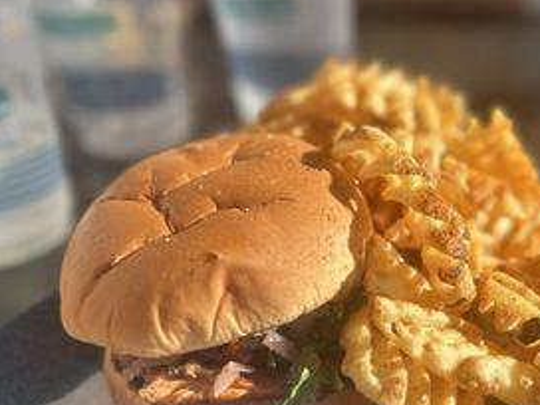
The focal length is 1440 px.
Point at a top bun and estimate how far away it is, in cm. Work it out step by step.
Location: (213, 245)
Endpoints: (62, 296), (360, 197)
Apparent size = √((360 - 62)² + (296 - 197)²) = 314 px
Physical size ≈ 11.2 cm
Distance from the camera = focal length × physical size / apparent size = 1440 × 11.2 / 314 = 51.4 cm
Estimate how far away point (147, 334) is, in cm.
49.7
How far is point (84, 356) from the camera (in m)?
0.593
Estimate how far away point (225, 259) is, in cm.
49.9
